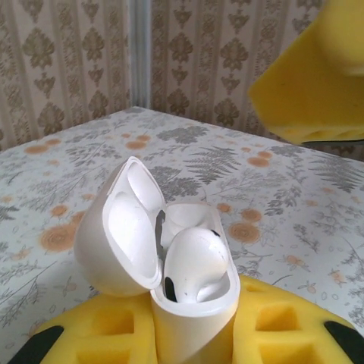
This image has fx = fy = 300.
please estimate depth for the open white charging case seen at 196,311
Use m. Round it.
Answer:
0.06 m, roughly.
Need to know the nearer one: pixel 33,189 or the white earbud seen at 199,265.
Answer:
The white earbud seen at 199,265 is closer.
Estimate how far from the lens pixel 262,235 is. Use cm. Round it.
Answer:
Roughly 37 cm.
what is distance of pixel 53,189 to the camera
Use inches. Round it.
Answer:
Depth: 17 in.
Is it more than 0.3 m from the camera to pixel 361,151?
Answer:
yes
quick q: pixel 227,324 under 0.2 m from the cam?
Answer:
yes
